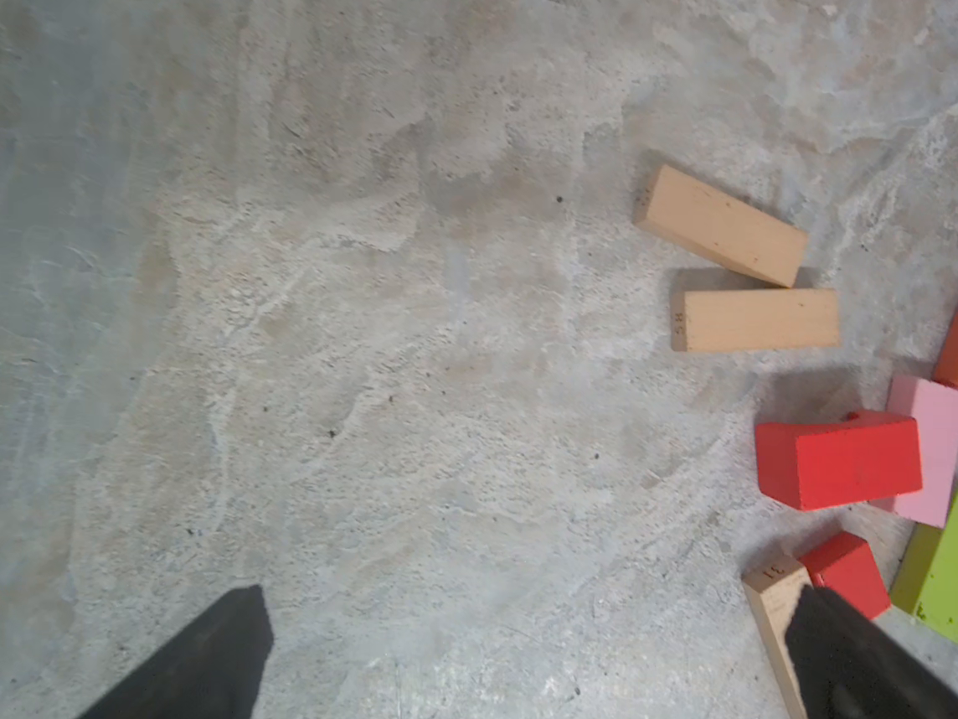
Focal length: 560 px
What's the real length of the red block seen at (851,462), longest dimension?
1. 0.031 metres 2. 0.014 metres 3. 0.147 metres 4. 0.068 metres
4
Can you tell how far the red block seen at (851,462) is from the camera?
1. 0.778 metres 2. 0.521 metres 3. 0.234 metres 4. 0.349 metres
3
